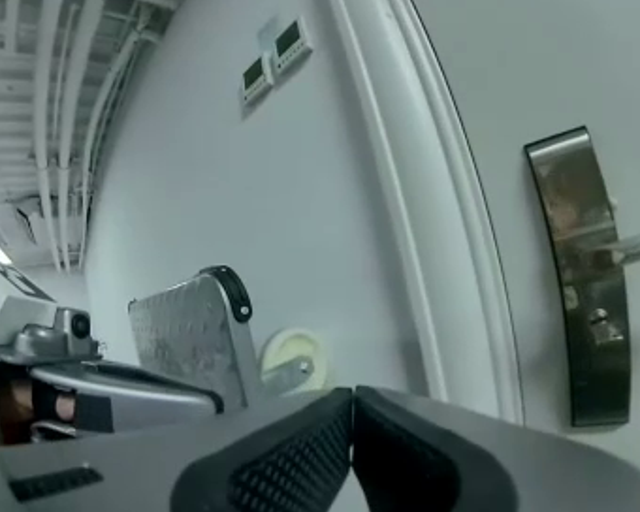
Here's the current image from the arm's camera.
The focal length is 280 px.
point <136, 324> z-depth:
70.2 centimeters
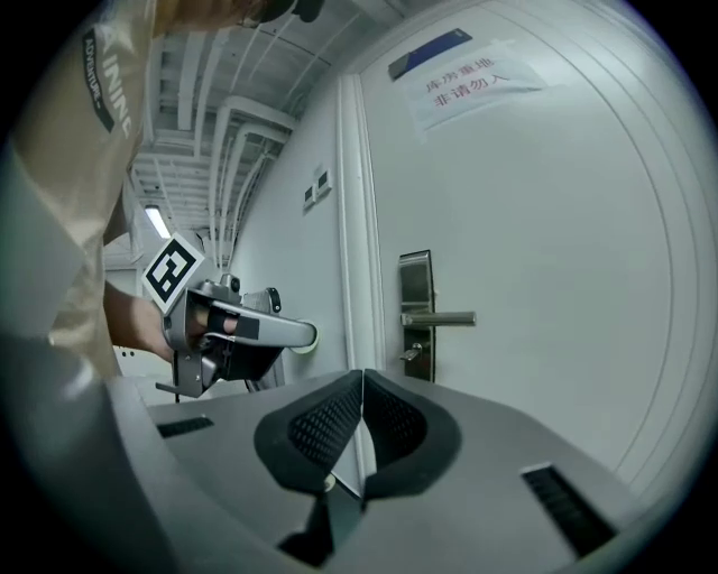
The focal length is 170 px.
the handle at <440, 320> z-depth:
24.4 centimeters
